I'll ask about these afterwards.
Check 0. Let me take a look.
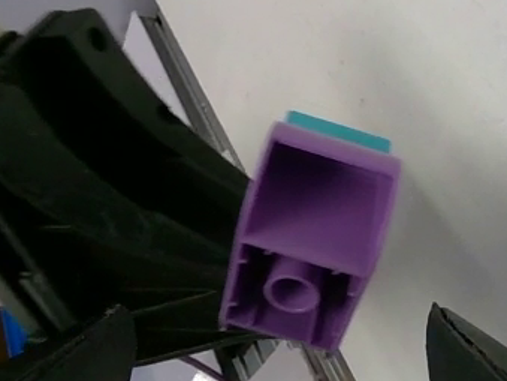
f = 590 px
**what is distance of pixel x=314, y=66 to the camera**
42.6 centimetres

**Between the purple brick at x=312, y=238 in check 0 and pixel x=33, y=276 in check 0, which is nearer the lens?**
The purple brick at x=312, y=238 in check 0

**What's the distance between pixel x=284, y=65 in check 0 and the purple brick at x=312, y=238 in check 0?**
34.1 centimetres

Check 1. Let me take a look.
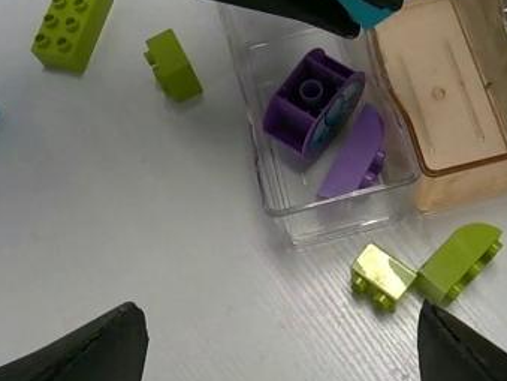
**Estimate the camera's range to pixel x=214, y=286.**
35.3 centimetres

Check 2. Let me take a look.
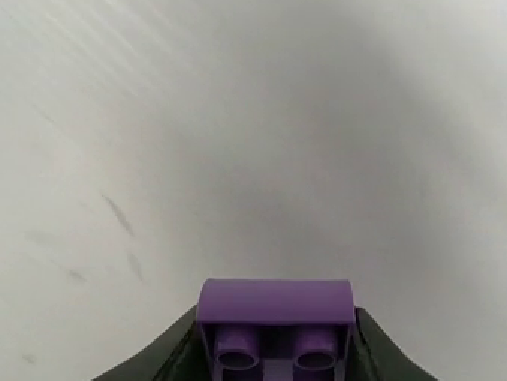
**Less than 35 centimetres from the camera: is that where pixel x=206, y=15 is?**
Yep

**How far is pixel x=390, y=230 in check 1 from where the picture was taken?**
34.8 centimetres

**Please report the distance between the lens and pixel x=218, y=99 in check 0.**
54.8 centimetres

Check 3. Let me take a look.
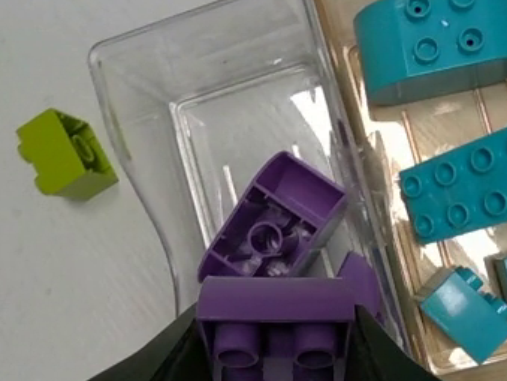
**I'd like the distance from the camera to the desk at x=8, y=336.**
28.4 centimetres

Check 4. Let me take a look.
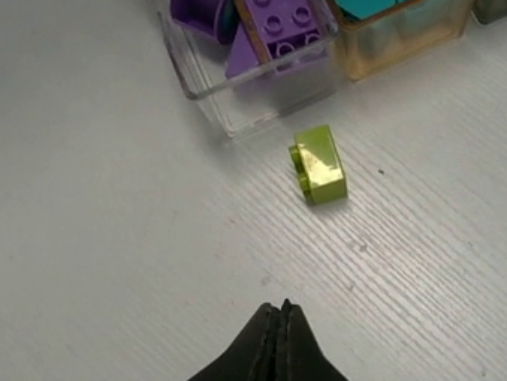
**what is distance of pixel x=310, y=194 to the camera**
32.0 centimetres

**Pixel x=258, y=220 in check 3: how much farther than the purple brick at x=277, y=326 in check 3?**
9.7 centimetres

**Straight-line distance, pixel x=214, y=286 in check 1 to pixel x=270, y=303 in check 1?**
3.6 centimetres

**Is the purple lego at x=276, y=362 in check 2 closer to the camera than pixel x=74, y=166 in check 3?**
Yep

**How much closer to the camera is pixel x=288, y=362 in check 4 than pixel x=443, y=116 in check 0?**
22.6 centimetres

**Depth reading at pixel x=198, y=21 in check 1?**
43.3 centimetres

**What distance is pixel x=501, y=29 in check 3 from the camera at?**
21.0 centimetres

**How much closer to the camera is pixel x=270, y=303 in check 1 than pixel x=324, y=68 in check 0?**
7.5 centimetres

